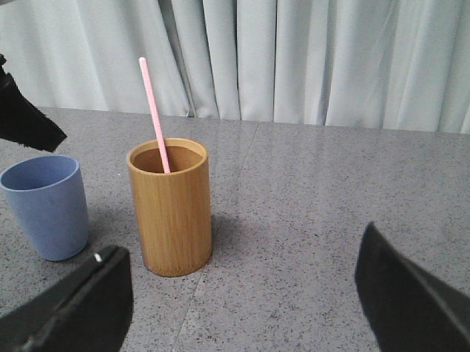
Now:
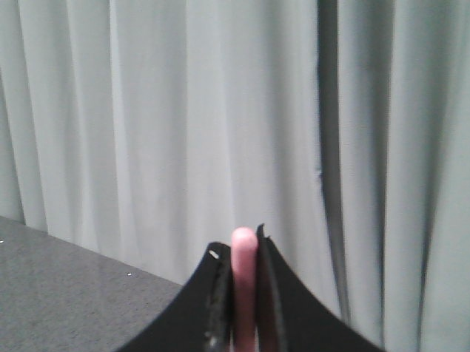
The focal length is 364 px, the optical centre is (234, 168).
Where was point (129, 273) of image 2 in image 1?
out of view
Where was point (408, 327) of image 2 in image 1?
[231, 81]
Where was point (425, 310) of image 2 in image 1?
[240, 63]
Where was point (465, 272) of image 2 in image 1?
[259, 21]
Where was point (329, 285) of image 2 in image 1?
[171, 61]
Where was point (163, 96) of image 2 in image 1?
out of view
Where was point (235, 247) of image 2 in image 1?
moved
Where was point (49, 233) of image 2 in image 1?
out of view
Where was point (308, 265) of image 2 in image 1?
[154, 52]
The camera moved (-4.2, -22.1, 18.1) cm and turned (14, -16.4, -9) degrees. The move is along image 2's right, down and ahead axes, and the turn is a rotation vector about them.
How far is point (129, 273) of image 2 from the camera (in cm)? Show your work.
Same point in image 1: out of view, so can't triangulate
Depth ≈ 83.3 cm
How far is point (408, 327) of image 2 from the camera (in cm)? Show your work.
Same point in image 1: (231, 81)
Lens distortion: small
With the camera's turn undone = (231, 81) rotated by (-14, 16.4, 9) degrees = (344, 179)
Disparity in y = 179 - 327 = -148 px
Pixels from centre = 179 - 168 = 11 px
Depth = (focal length * move down - pixels from centre * move ahead) / disparity = (364 * (-22.1) - 11 * 18.1) / (-148) = (-8044.4 - 199.1) / (-148) = -8243.5 / (-148) = 55.7 cm
